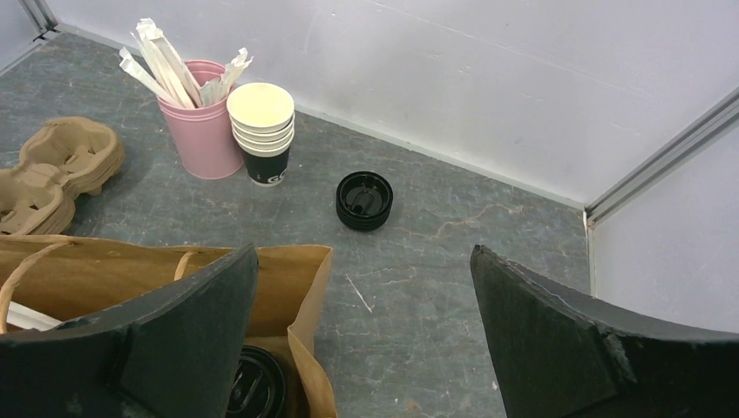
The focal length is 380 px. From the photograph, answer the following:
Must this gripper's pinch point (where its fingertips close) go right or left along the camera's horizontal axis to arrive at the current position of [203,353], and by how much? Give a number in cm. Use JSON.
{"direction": "left", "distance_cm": 4.2}

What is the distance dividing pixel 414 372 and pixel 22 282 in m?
0.438

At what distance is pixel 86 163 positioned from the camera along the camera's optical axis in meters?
0.566

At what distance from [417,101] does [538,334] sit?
2.091ft

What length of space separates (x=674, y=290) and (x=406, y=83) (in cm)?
51.2

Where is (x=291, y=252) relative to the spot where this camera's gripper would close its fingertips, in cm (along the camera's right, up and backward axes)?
(-5.1, -1.3, -10.9)

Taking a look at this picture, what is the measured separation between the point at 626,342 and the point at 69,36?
1009 mm

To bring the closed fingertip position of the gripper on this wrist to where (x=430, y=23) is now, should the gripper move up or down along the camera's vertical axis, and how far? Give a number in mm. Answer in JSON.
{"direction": "up", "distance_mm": 300}

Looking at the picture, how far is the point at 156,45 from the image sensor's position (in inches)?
19.32

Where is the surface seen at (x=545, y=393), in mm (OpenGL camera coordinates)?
(42, -43, -88)

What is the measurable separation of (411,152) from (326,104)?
197 millimetres

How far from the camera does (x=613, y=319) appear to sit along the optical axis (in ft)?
0.248

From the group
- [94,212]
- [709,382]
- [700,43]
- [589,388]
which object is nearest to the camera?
[709,382]

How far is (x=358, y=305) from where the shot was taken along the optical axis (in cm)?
55.7

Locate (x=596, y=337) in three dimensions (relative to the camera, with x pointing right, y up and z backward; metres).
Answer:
(0.042, -0.023, -0.068)

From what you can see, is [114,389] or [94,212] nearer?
[114,389]

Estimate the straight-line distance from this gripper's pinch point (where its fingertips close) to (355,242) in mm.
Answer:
463

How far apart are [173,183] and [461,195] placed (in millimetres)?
499

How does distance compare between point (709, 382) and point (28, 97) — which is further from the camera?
point (28, 97)

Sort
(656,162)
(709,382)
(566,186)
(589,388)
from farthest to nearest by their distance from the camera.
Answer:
1. (566,186)
2. (656,162)
3. (589,388)
4. (709,382)

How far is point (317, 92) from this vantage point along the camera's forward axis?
2.411 feet

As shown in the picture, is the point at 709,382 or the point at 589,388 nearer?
the point at 709,382

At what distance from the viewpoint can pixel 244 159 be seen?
59.2 centimetres

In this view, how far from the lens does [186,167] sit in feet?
2.040

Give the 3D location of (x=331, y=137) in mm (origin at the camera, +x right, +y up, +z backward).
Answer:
(-69, 140, -721)

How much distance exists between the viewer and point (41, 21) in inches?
30.05

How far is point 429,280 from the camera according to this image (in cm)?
59.8
